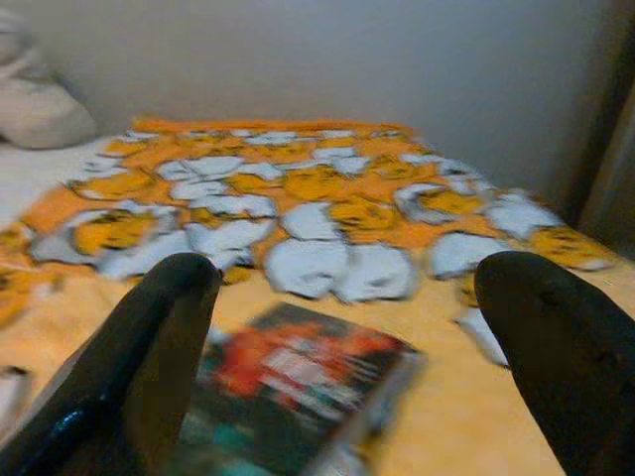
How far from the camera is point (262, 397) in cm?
27.1

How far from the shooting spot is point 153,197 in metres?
0.648

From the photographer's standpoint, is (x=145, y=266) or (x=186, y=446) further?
(x=145, y=266)

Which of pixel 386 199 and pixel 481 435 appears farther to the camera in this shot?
pixel 386 199

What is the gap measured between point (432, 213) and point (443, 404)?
1.182 feet

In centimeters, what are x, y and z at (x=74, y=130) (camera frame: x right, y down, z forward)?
(-56.8, -24.6, 93.7)

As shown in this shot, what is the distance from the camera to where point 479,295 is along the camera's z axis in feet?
0.343

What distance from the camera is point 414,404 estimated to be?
29.1 cm

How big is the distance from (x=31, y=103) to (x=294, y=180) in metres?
0.641

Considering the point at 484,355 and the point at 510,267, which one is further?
the point at 484,355

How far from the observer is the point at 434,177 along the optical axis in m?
0.765

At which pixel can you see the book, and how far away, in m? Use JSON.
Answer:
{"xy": [297, 382], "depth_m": 0.283}

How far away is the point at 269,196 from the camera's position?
668 mm

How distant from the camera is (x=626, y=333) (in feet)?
0.209

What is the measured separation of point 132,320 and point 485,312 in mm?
82

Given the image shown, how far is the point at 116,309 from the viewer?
0.235 feet

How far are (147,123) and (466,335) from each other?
0.981m

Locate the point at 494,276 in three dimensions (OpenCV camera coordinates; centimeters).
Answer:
(4.3, 1.0, 9.6)
